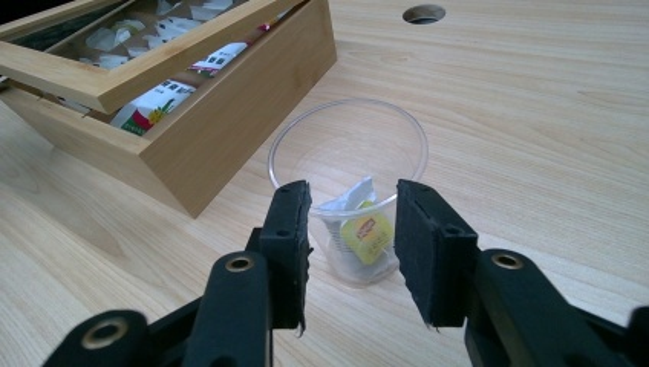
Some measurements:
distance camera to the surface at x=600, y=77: 27.7cm.
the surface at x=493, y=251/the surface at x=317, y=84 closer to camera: The surface at x=493, y=251.
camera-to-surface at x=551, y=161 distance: 23.5cm.
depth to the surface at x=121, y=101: 19.0cm.
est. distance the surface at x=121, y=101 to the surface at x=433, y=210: 18.7cm.
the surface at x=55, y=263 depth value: 25.6cm.
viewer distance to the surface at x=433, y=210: 8.4cm.
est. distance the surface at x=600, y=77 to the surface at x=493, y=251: 30.2cm.
